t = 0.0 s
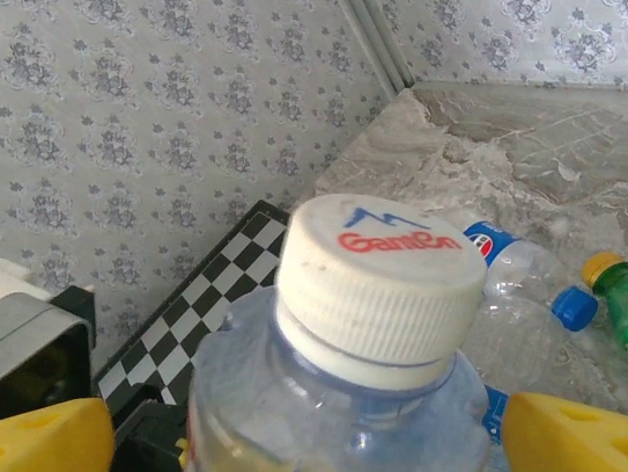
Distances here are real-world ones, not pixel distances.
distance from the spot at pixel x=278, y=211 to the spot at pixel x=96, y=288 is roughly 27 centimeters
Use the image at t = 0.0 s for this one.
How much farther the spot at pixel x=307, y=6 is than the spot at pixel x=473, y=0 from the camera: 10 centimeters.
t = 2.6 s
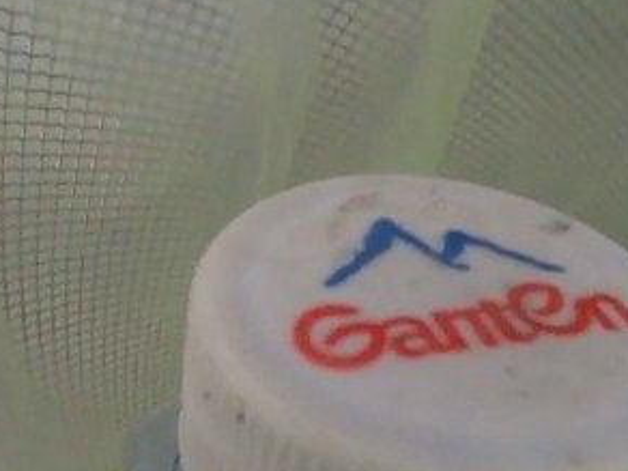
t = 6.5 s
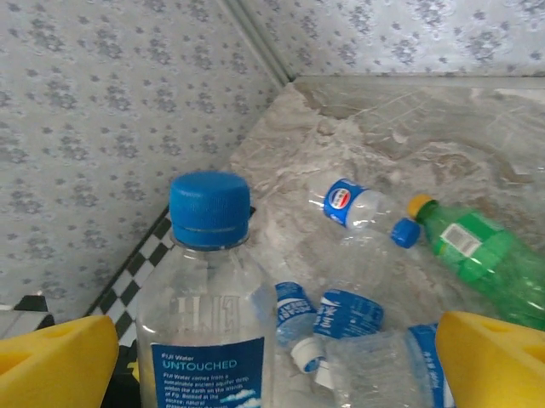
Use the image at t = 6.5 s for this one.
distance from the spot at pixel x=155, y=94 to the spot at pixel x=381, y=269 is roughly 51 centimeters
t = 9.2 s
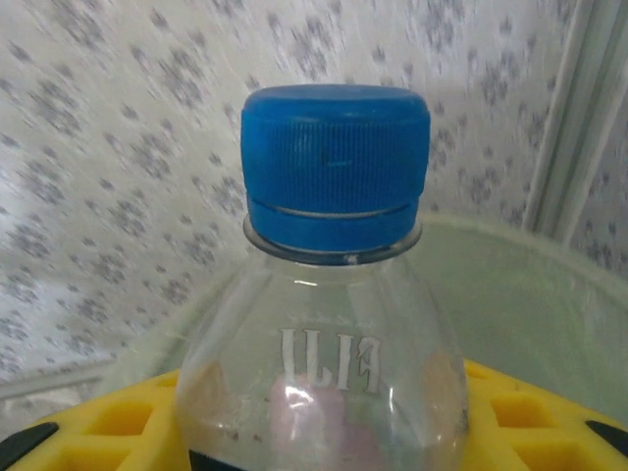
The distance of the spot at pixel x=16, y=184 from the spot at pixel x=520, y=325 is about 46 centimeters.
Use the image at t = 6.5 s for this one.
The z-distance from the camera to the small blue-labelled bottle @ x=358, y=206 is 39 centimeters.
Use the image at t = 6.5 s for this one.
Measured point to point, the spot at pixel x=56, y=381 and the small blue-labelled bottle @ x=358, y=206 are 35 centimeters apart.
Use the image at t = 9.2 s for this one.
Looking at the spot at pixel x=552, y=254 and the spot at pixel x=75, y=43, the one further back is the spot at pixel x=75, y=43.
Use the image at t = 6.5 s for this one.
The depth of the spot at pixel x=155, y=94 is 62 centimeters.
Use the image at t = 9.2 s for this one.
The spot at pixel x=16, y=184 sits 38 centimeters from the camera.
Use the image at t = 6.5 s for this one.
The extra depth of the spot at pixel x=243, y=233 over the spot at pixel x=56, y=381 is 6 centimeters.
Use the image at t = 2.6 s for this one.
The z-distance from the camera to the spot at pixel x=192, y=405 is 6 centimeters.
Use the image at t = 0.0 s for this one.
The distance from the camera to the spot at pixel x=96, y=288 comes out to 62 centimeters.
